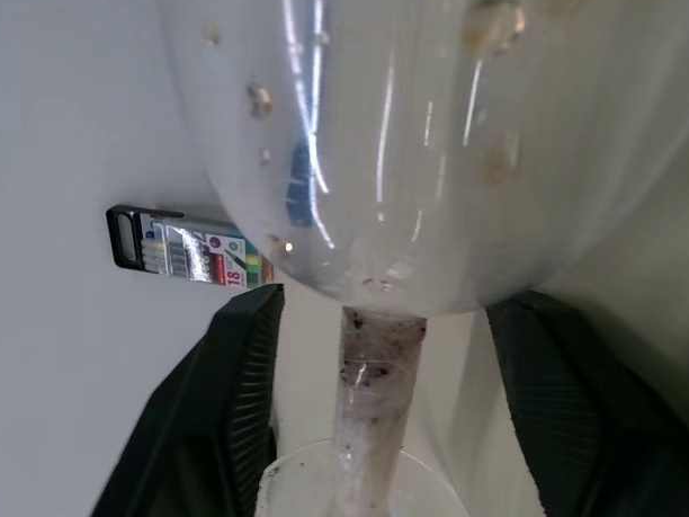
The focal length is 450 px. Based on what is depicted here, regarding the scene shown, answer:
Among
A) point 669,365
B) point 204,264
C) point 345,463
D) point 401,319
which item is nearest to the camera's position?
point 669,365

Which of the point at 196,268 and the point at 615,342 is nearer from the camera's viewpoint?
the point at 615,342

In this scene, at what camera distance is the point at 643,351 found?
7.1cm

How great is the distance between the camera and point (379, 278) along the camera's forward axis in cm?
8.3

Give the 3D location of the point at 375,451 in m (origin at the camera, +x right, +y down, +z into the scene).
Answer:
(0.008, 0.047, 0.108)

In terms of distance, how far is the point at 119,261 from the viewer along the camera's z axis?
530 mm

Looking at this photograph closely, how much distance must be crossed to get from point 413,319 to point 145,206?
499mm

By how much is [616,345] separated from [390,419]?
5.0 centimetres

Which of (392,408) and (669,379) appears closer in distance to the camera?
(669,379)

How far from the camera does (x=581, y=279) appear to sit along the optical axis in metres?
0.079

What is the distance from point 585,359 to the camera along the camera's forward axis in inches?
2.69

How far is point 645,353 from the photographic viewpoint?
0.232 feet

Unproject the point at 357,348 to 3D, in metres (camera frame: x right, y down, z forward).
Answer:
(0.003, 0.019, 0.092)

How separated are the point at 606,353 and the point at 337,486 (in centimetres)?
8.1

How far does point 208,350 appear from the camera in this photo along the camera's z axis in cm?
7.0

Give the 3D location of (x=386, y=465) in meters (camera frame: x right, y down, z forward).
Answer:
(0.011, 0.053, 0.113)

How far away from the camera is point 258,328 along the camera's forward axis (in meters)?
0.081

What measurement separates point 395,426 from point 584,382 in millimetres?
50

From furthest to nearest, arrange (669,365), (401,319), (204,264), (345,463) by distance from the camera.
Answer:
(204,264)
(345,463)
(401,319)
(669,365)

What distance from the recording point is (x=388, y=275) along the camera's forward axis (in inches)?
3.22

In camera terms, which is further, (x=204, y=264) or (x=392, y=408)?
(x=204, y=264)

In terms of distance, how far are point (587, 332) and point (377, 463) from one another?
0.206 ft
